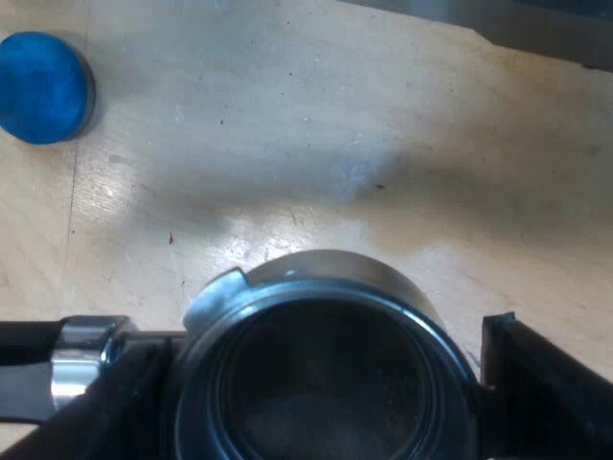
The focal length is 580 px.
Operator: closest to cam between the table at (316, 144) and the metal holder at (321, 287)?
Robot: the metal holder
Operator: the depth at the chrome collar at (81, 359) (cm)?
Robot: about 12.9 cm
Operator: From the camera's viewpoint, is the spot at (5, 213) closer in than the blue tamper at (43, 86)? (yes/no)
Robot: no
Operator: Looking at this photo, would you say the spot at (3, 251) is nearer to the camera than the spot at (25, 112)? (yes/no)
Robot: no
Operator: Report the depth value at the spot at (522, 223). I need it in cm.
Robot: about 24.1 cm
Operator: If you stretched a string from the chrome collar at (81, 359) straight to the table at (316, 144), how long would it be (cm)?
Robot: about 15.2 cm
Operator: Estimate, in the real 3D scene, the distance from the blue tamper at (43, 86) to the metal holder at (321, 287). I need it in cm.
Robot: about 20.6 cm
